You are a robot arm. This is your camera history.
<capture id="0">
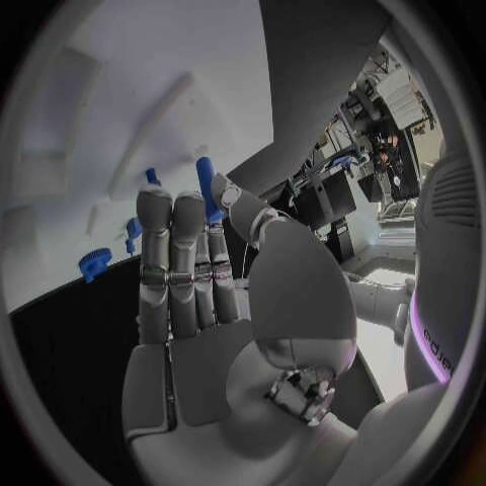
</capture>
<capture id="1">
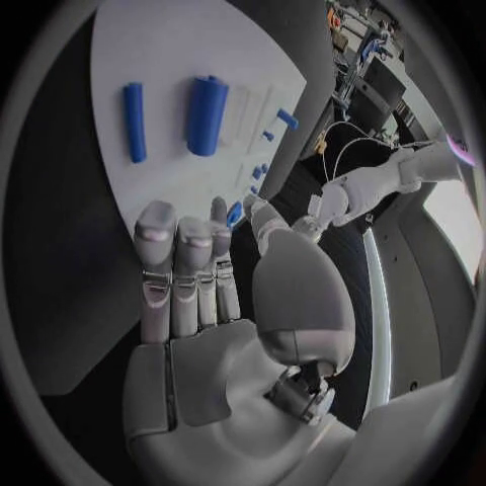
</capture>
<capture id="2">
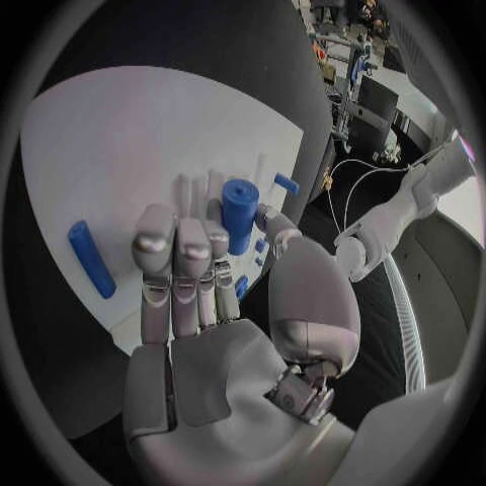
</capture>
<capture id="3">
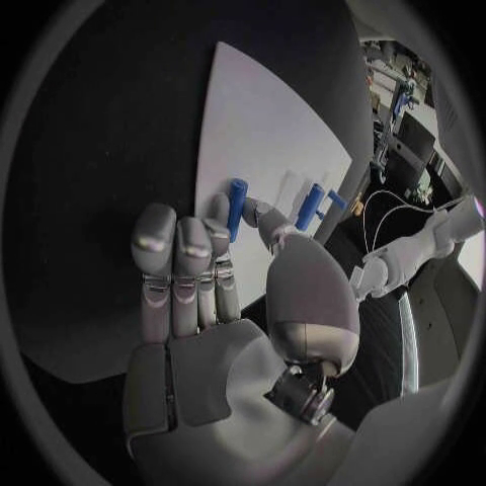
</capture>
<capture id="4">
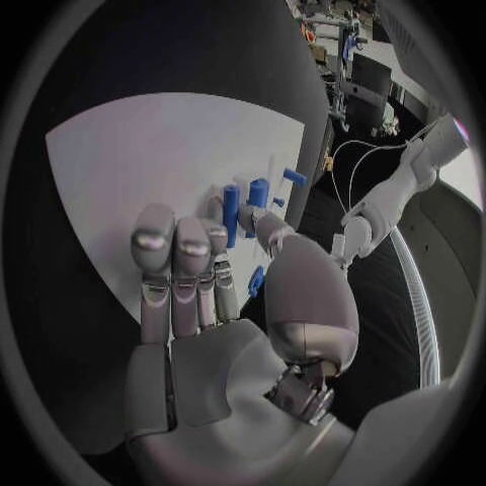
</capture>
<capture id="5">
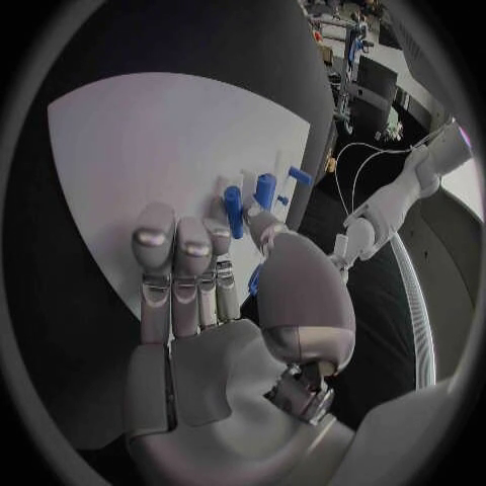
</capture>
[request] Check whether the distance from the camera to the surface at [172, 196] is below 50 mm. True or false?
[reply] False
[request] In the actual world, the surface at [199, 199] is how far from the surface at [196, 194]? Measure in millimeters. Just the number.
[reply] 5
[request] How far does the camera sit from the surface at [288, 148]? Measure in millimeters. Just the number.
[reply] 195
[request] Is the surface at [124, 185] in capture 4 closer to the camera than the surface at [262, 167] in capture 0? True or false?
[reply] True
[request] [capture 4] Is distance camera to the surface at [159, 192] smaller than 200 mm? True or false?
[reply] True
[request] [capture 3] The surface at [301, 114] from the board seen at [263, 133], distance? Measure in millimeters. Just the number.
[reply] 52
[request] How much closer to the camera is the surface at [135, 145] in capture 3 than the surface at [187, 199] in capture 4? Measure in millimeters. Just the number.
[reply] 46
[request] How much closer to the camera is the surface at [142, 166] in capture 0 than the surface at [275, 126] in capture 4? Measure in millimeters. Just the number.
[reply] 70
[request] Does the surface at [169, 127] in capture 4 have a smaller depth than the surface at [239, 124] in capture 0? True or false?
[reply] True
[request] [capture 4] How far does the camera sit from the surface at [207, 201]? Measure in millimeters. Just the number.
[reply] 125
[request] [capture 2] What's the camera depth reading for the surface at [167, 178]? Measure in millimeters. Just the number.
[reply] 92
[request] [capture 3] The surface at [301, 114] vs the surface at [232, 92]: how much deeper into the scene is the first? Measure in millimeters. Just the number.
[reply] 38
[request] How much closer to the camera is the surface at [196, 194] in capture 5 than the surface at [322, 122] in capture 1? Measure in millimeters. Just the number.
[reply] 905
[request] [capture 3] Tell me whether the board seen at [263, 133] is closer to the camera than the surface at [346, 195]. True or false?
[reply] True
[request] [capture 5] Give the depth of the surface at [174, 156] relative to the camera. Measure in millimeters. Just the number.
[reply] 78
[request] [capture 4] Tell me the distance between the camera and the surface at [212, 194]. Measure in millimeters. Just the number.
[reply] 128
